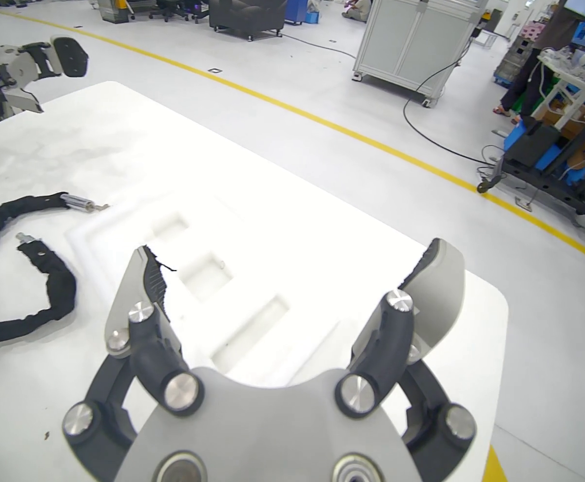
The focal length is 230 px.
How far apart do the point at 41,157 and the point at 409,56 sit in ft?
9.80

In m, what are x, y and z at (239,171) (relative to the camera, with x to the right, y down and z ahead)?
(-0.101, -0.129, 0.425)

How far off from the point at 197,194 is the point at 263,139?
145.9cm

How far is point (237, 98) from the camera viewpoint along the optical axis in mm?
1991

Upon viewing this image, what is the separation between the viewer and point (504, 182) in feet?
5.92

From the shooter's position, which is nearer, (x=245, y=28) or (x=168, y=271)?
(x=168, y=271)

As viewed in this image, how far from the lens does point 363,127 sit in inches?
77.62

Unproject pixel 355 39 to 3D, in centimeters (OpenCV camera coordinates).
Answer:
(109.8, -350.1, 384.3)

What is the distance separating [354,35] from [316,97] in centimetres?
304.9

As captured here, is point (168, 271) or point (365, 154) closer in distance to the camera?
point (168, 271)

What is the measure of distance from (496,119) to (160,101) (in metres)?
3.73

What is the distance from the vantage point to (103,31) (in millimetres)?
2973

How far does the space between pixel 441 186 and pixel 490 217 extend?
0.35m

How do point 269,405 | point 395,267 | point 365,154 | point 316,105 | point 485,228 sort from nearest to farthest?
point 269,405
point 395,267
point 485,228
point 365,154
point 316,105

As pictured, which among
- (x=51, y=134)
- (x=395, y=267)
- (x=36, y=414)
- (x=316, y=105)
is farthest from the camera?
(x=316, y=105)

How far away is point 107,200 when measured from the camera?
344 mm

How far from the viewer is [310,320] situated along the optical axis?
26.0 cm

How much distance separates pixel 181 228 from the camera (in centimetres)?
30.6

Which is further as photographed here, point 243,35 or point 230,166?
point 243,35

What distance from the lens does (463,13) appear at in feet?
5.93

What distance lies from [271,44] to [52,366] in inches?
166.29

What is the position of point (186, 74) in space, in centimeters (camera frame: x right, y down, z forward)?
(-109.2, -170.4, 222.1)

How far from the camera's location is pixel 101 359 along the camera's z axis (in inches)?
9.15
